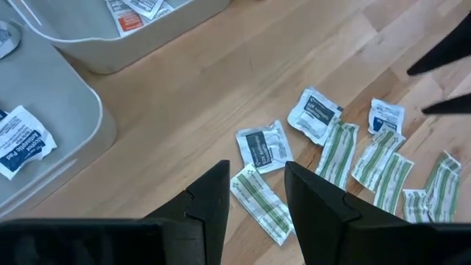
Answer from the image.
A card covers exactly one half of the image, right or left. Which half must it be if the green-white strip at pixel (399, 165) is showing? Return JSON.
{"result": "left"}
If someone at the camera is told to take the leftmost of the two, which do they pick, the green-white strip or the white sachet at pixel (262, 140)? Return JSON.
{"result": "the white sachet"}
